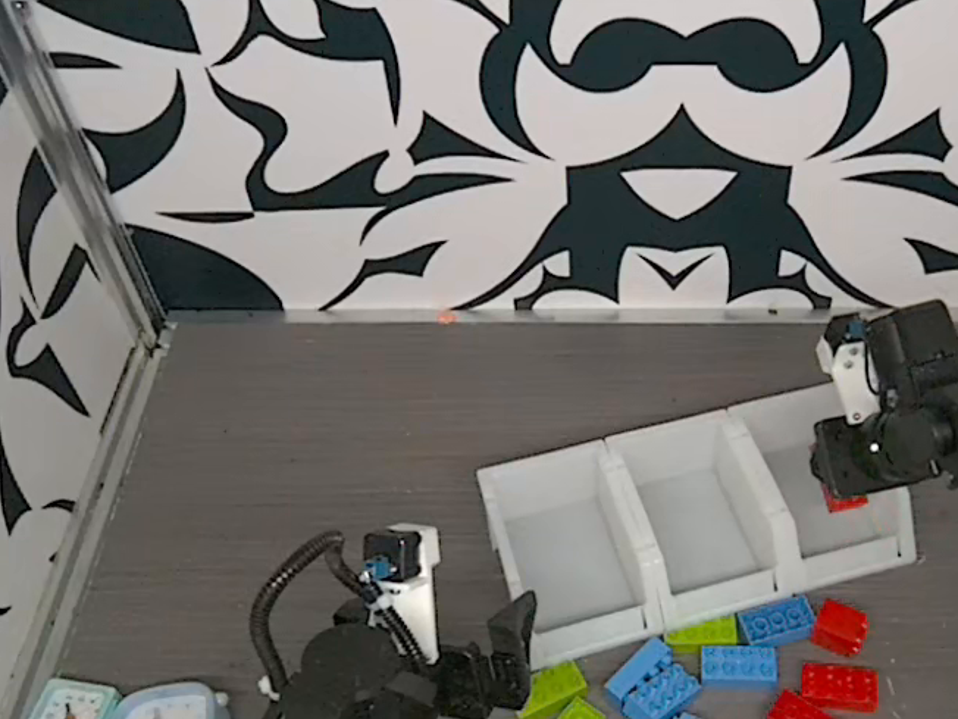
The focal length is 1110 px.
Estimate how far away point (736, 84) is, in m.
1.08
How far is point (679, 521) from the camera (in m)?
1.06
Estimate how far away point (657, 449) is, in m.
1.05
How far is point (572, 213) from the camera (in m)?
1.17
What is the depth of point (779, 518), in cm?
98.2
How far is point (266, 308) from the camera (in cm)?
126.2
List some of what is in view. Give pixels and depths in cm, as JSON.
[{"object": "blue lego brick large", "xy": [653, 685], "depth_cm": 93.1}]
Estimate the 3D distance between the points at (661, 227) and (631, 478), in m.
0.32
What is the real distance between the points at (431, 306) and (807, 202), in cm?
43.6
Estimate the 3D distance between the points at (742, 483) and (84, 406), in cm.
68.9
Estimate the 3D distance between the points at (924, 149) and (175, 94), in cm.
74.0
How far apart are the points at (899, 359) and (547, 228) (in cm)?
50.8
